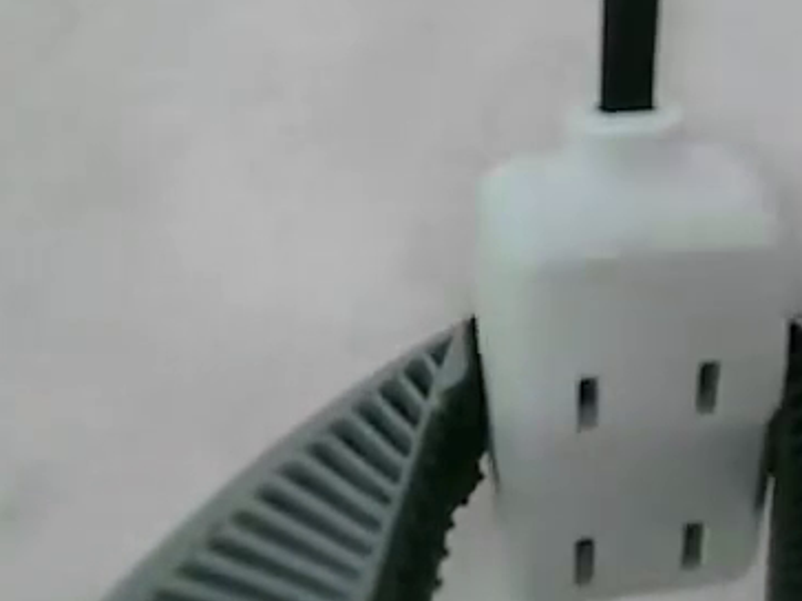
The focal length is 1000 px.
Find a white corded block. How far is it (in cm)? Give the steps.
Location: (630, 255)
Opposite edges: (484, 368), (786, 338)
Span in the image = √((786 - 484)² + (368 - 338)²) = 303 px
Real span ≈ 3.3 cm
Depth = focal length · real span / span in the image = 1000 · 3.3 / 303 = 10.9 cm
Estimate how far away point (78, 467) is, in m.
0.130
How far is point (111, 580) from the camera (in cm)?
13.9
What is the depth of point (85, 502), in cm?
13.3
